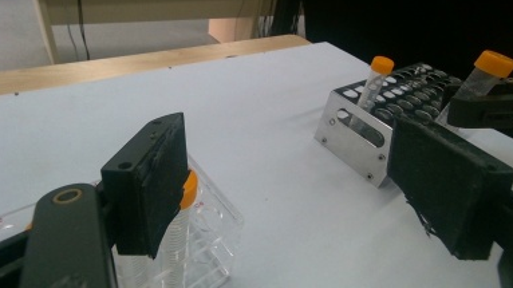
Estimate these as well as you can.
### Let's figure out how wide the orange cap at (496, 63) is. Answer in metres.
0.014m.

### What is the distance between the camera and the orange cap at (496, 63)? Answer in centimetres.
19.2cm.

